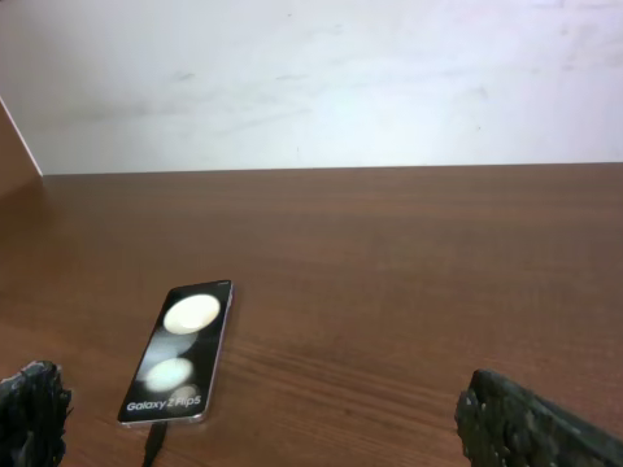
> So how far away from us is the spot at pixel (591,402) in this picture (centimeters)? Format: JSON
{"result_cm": 27.4}
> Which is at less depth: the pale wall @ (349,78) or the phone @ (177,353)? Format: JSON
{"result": "phone"}
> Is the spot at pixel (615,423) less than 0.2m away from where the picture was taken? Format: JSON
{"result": false}
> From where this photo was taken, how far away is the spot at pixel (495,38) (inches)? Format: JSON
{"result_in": 20.2}
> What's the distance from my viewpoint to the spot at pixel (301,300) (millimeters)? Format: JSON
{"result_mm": 402}
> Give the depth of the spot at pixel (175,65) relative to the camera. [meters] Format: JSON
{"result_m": 0.686}
